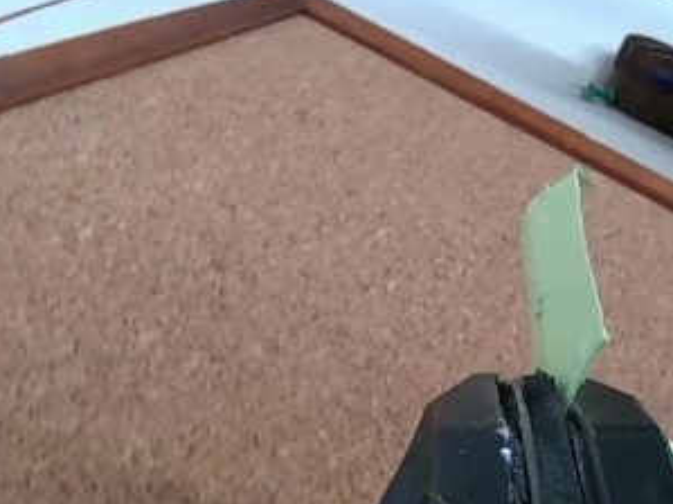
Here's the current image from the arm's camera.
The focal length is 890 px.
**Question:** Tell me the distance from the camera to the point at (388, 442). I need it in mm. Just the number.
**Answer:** 170

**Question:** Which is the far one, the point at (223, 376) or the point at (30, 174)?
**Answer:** point at (30, 174)

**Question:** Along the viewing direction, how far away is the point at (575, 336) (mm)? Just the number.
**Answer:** 88

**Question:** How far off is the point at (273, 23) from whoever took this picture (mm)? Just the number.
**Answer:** 332

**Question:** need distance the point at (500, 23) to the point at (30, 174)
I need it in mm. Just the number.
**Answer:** 290

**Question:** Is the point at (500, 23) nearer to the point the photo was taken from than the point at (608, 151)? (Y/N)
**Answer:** N

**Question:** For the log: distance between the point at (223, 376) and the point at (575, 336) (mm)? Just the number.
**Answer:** 98

